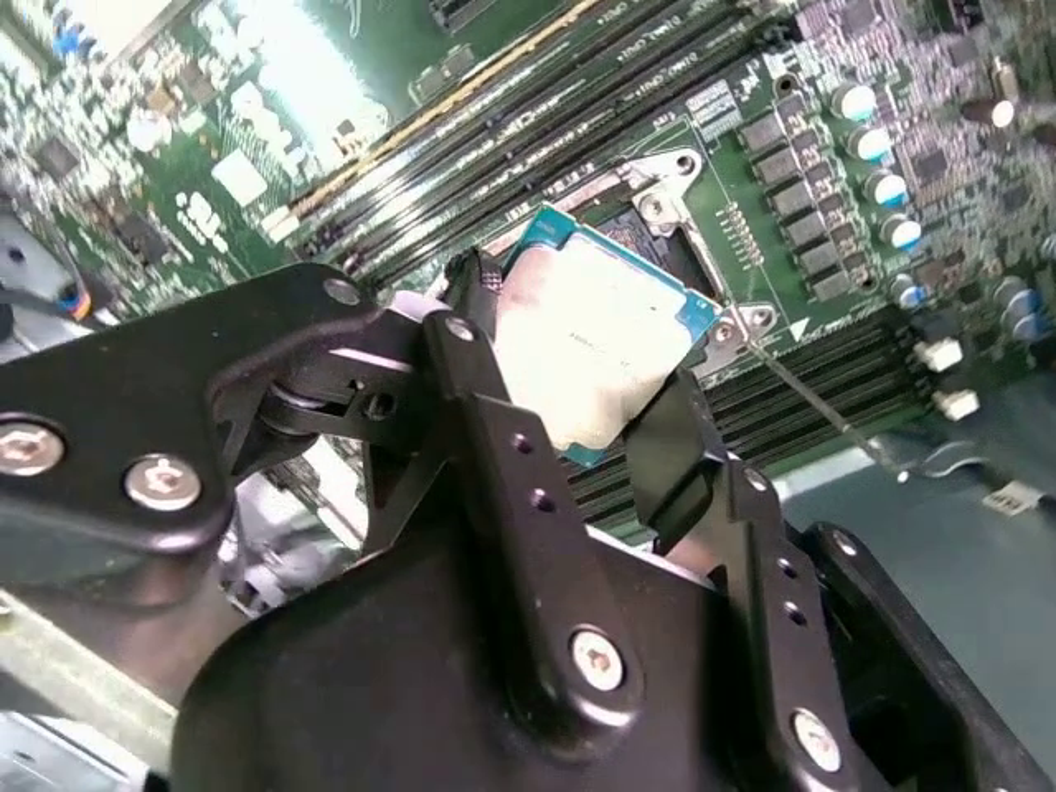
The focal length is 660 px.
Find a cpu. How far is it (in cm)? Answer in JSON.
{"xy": [614, 319], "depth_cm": 14.5}
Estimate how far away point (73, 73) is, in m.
0.187
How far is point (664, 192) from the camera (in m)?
0.187
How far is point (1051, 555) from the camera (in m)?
0.172
